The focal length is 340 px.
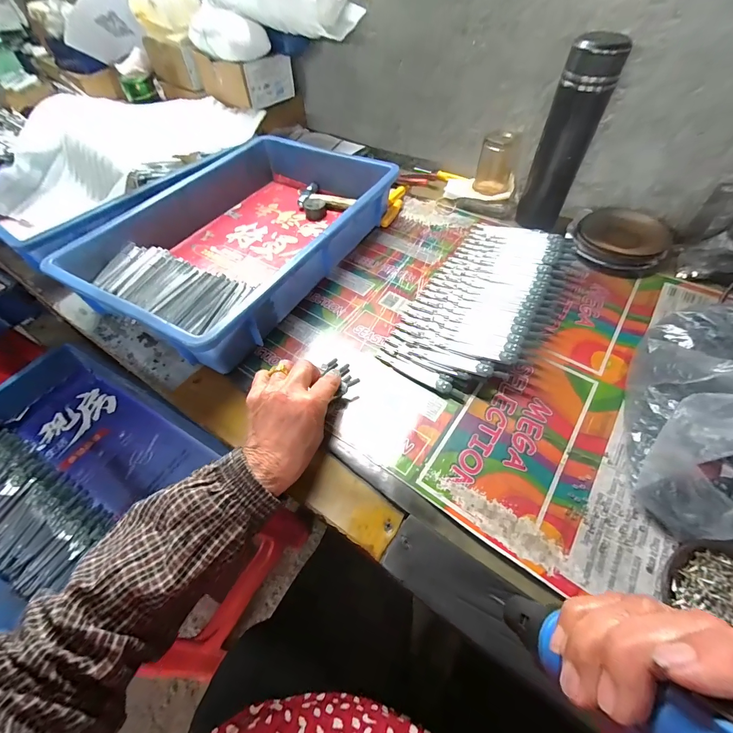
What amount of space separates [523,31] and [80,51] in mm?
924

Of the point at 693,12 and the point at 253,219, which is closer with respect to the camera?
the point at 693,12

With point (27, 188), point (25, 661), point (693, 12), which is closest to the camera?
point (25, 661)

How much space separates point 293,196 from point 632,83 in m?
0.526

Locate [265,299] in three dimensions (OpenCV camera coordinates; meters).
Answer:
(-0.117, -0.077, 0.395)

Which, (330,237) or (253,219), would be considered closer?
(330,237)

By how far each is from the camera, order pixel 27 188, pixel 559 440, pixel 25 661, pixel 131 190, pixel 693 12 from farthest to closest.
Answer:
pixel 27 188 > pixel 131 190 > pixel 693 12 > pixel 559 440 > pixel 25 661

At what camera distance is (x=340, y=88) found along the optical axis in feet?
2.192

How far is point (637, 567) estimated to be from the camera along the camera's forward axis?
11.08 inches

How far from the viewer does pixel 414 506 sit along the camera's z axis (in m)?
0.313

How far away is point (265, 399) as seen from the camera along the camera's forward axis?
301 mm

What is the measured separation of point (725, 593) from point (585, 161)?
567mm

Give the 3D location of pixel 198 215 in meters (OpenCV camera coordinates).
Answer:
(-0.278, -0.250, 0.566)

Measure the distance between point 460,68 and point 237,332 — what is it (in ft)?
1.796

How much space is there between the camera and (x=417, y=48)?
55.7 centimetres

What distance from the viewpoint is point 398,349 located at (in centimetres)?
41.9

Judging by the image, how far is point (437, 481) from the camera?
12.80 inches

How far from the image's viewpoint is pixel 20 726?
20.0 centimetres

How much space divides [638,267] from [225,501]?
603mm

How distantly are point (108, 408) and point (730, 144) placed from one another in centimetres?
97.9

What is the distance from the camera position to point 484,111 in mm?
565

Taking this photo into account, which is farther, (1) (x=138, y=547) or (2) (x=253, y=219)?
(2) (x=253, y=219)

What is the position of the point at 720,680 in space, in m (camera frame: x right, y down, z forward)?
(0.105, 0.093, 0.102)
